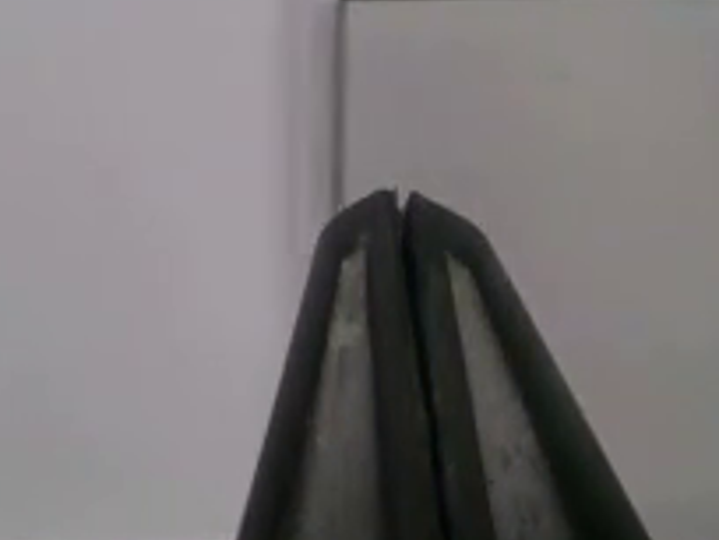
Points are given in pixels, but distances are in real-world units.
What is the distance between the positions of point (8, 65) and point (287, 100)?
0.17 m

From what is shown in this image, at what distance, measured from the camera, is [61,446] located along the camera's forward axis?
2.951 feet

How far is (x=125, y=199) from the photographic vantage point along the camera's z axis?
0.76 m

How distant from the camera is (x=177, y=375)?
862 mm

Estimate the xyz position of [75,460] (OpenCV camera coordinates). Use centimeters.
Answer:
(-22.6, 15.1, 91.0)

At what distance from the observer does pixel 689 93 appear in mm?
432

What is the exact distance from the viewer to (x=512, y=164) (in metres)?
0.44

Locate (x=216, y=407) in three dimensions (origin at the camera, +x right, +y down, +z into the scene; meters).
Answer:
(-0.111, 0.106, 0.886)

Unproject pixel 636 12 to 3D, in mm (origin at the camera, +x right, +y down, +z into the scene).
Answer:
(95, -89, 408)

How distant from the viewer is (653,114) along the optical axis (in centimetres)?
43.6

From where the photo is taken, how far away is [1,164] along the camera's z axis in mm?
731

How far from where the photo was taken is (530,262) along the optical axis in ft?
1.55

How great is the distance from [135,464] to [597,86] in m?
0.60

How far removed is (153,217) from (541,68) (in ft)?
1.33

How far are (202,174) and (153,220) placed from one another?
0.05 meters

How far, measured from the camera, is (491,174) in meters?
0.44
